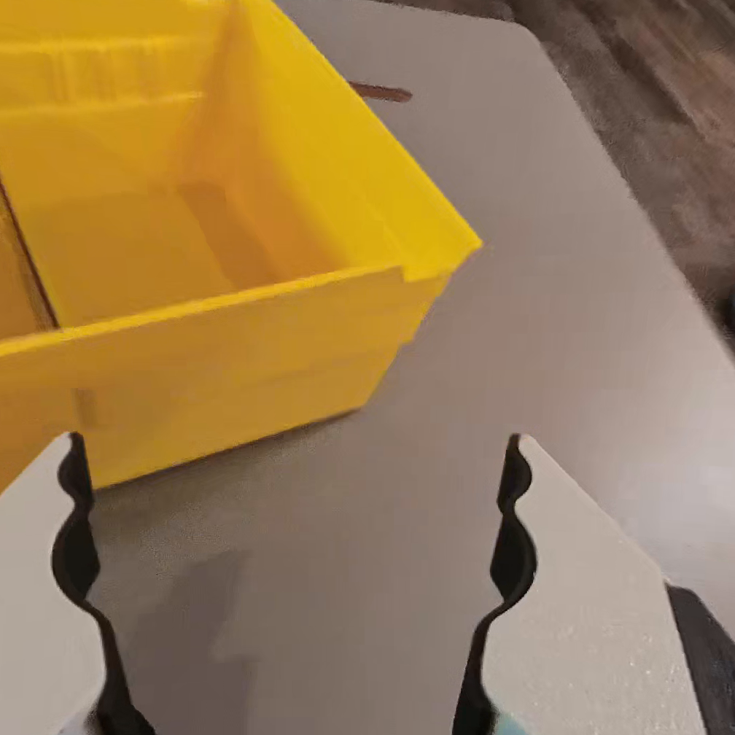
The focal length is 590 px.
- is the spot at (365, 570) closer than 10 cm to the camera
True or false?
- false
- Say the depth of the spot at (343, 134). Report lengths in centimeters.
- 27.7 cm
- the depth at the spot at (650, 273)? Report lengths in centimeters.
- 43.7 cm
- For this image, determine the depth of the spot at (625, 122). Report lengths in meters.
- 2.366 m
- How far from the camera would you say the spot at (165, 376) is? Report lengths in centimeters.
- 18.7 cm
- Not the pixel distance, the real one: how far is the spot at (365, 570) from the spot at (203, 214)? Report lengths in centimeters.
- 23.1 cm
